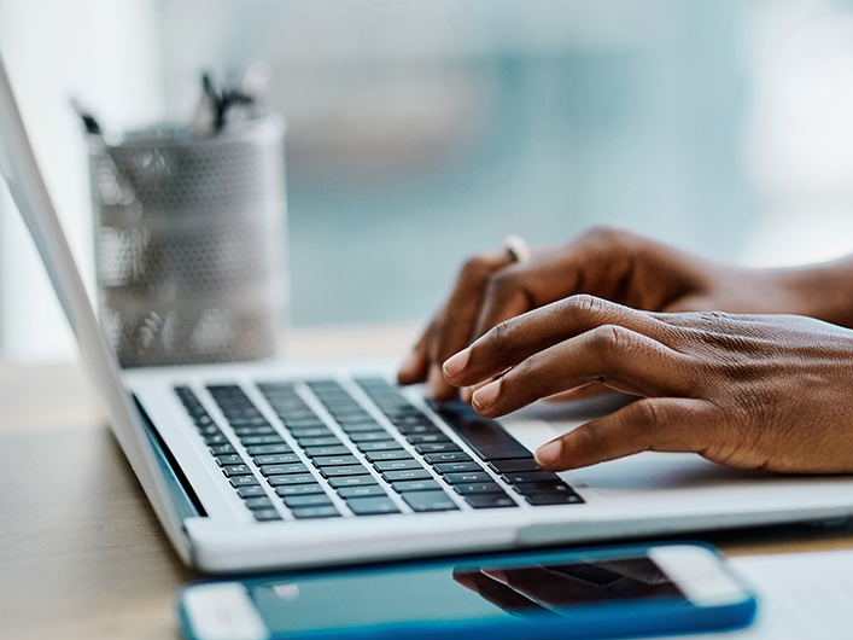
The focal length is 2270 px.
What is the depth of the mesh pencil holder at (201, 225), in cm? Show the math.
Opposite edges: (185, 127), (185, 365)
Actual size ≈ 10.2 cm
Apparent size = 365 − 127 = 238 px
Distance from the camera = focal length × actual size ÷ apparent size = 2270 × 10.2 ÷ 238 = 97.3 cm
